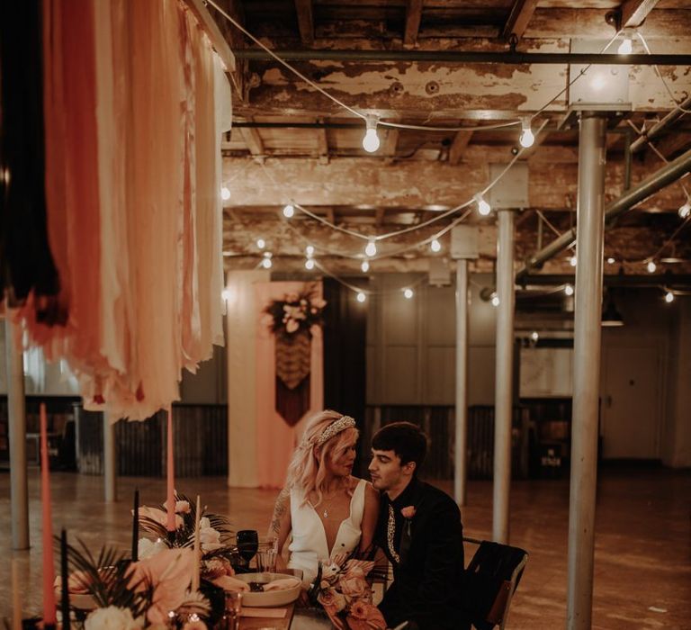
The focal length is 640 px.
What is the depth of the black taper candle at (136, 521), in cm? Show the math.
Edge pixels: (137, 489), (134, 561)
Actual size ≈ 18.2 cm
Size in pixels = √((137 - 134)² + (561 - 489)²) = 72 px
Depth = focal length · actual size / size in pixels = 640 · 18.2 / 72 = 161.8 cm
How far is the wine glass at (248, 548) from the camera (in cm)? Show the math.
Edge pixels: (247, 529), (247, 567)
Actual size ≈ 14.7 cm
Size in pixels = 567 - 529 = 38 px
Depth = focal length · actual size / size in pixels = 640 · 14.7 / 38 = 247.6 cm
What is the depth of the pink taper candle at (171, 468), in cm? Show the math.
Edge pixels: (171, 405), (170, 531)
Actual size ≈ 34.4 cm
Size in pixels = √((171 - 170)² + (531 - 405)²) = 126 px
Depth = focal length · actual size / size in pixels = 640 · 34.4 / 126 = 174.7 cm
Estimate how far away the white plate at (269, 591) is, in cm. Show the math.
Edge pixels: (237, 578), (300, 579)
Actual size ≈ 19.0 cm
Size in pixels = √((300 - 237)² + (579 - 578)²) = 63 px
Depth = focal length · actual size / size in pixels = 640 · 19.0 / 63 = 193.0 cm
